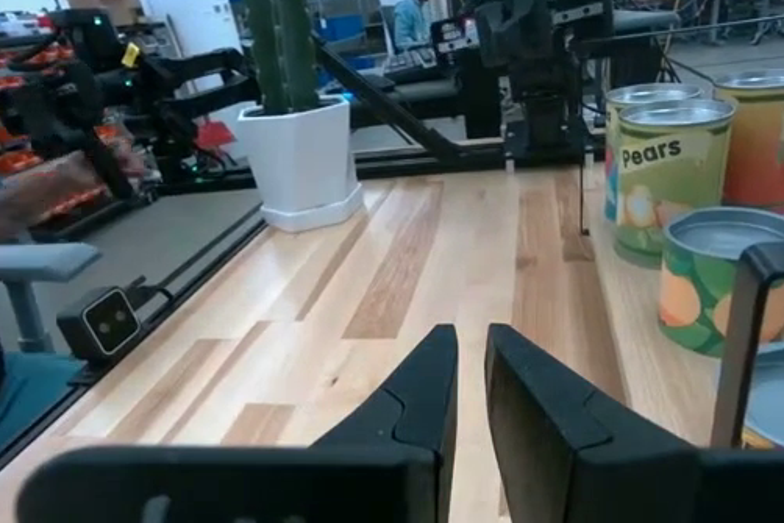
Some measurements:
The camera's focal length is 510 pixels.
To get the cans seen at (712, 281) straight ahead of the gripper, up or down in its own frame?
down
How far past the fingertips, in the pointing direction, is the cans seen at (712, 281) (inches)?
5.3 in
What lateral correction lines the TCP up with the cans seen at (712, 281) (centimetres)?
13.2 cm to the right
